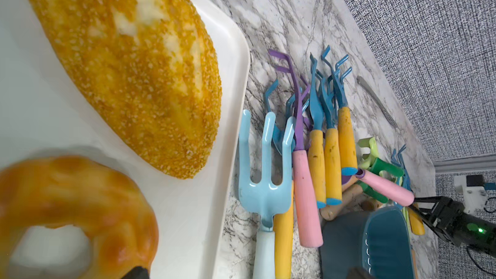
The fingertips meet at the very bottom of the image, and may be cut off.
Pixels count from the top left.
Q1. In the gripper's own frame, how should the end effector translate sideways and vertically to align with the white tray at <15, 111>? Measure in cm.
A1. It's 13.1 centimeters to the left and 5.7 centimeters up.

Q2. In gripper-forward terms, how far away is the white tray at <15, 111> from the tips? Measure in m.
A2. Approx. 0.056 meters.

